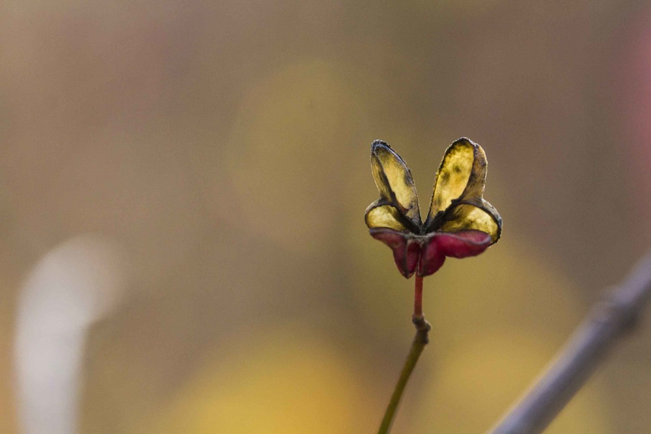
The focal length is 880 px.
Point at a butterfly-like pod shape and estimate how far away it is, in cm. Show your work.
Pixel: (444, 214)
Edge pixels: (366, 210), (493, 207)
Size in the image = sqrt((493 - 366)^2 + (210 - 207)^2) = 127 px
Real size: about 1.3 cm
Depth = focal length * real size / size in the image = 880 * 1.3 / 127 = 9.0 cm
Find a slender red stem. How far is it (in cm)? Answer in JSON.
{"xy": [418, 298], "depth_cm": 8.9}
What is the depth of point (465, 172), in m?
0.090
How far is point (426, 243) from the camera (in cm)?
8.6
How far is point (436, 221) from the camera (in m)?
0.092
